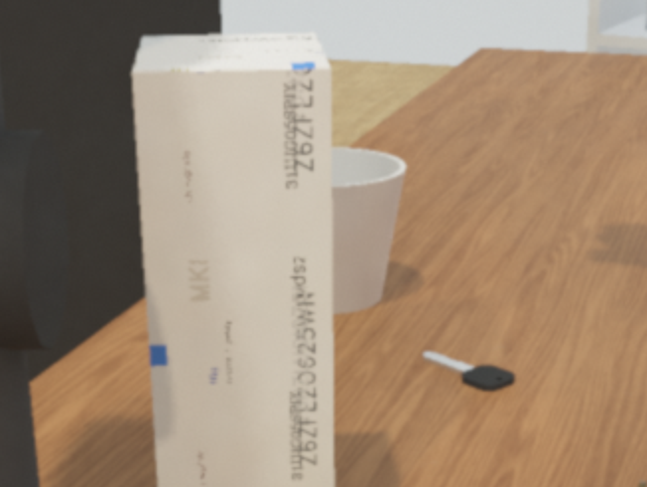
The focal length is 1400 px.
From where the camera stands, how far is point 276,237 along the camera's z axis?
0.506 m

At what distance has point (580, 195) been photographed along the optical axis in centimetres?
106.6

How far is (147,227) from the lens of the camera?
50.2 cm

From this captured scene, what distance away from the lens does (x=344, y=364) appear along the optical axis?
2.449 feet

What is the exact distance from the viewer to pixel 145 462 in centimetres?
63.5

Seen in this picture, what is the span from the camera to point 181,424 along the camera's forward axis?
52.5 cm

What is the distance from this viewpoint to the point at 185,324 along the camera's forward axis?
513 mm

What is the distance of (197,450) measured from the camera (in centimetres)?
52.9

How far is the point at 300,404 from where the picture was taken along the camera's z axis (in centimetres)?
52.6
